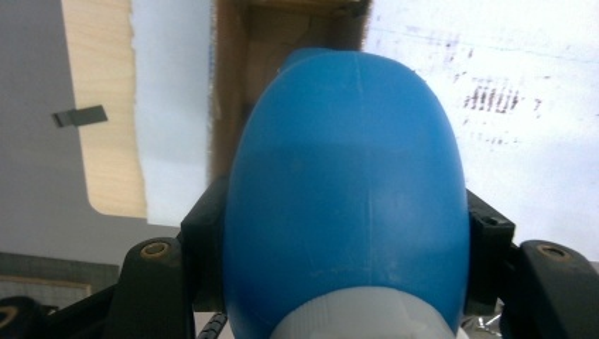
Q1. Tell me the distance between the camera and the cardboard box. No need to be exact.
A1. Around 36 centimeters

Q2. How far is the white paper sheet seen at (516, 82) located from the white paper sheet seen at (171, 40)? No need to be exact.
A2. Around 43 centimeters

